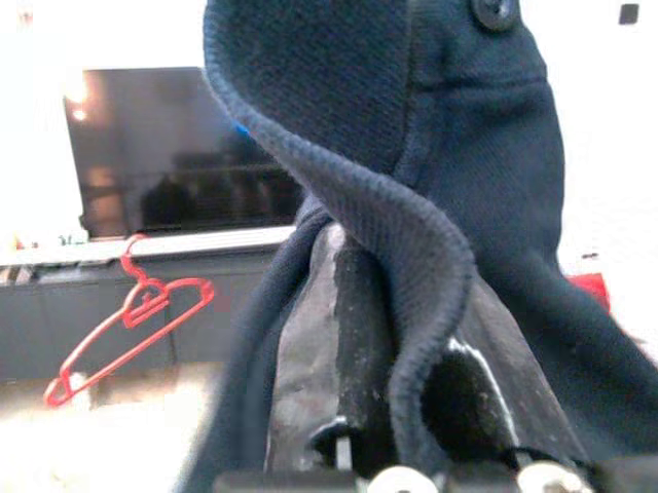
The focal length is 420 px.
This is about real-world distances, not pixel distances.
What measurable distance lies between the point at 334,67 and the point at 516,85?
1.55 inches

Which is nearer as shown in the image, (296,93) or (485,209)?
(296,93)

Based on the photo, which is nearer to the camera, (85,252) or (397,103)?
(397,103)

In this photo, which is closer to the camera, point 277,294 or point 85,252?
point 277,294

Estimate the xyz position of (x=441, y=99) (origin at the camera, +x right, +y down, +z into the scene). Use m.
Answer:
(0.021, -0.027, 0.078)

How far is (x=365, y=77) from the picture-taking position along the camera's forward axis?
0.070 m

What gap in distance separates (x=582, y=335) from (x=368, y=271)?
62mm

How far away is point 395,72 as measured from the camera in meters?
0.071

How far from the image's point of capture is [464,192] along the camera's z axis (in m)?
0.087

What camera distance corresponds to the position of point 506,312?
0.063 meters

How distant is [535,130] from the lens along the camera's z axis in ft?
0.289

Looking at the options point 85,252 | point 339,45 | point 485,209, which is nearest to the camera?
point 339,45

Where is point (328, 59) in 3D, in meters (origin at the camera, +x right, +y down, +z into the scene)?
(0.000, -0.029, 0.066)

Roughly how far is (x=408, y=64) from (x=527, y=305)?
6.0 cm

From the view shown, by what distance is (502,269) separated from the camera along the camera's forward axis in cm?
9.3

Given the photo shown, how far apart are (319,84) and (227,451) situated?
72mm

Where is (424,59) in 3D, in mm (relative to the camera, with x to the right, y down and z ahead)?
(17, -33, 74)

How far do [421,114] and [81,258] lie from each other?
94.7 cm

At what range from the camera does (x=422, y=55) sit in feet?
0.241

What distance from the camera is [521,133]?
0.086 meters

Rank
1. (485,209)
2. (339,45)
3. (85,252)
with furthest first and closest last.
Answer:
(85,252) > (485,209) > (339,45)

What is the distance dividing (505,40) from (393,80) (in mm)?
29

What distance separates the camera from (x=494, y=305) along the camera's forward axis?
0.203ft
